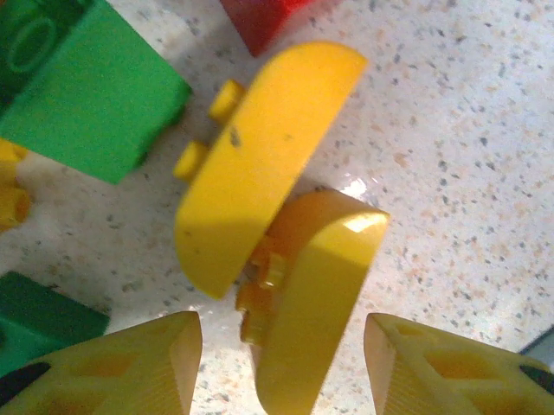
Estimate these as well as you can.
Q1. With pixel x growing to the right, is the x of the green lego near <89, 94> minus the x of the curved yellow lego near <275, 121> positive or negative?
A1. negative

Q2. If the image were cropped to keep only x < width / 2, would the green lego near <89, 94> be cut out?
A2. no

